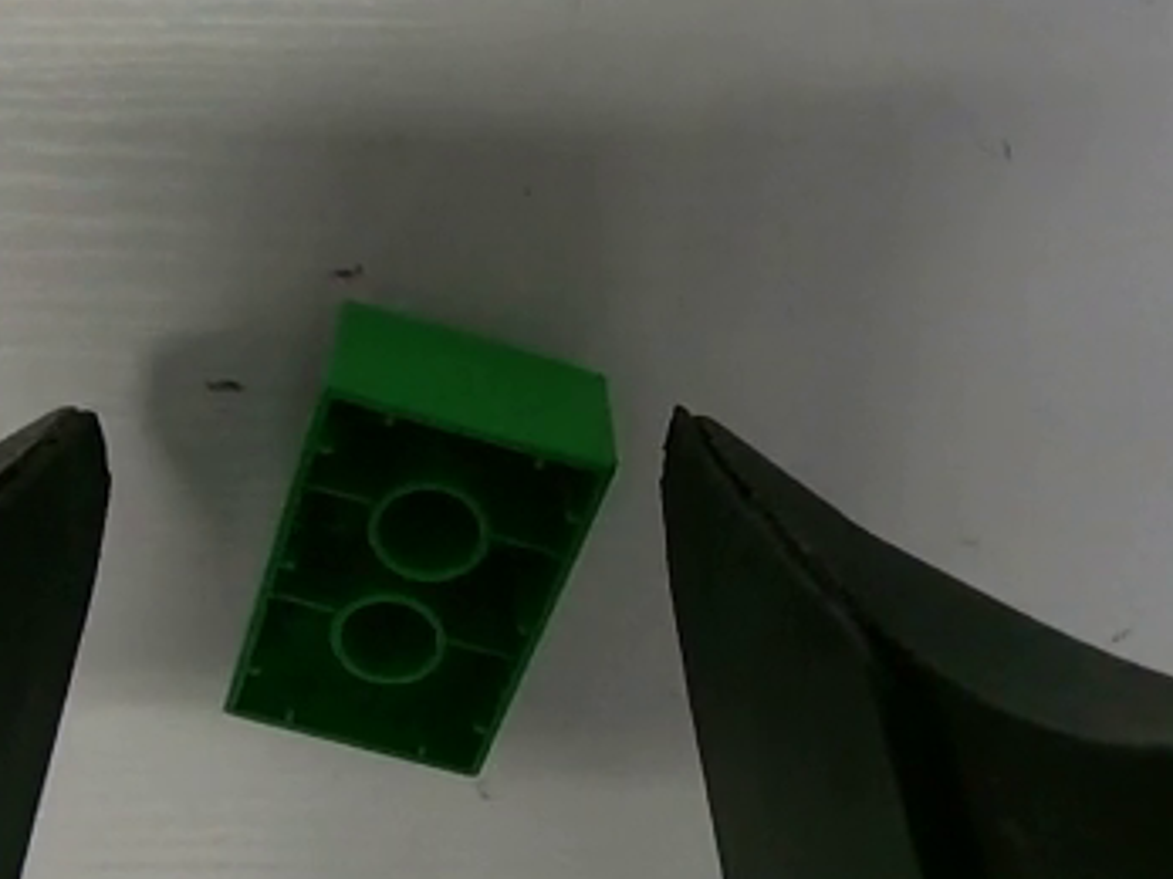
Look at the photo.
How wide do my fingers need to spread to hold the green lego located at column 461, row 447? 1.2 inches
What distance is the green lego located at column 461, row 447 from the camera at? 5.7 inches
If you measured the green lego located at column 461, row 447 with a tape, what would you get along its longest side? 2.0 inches
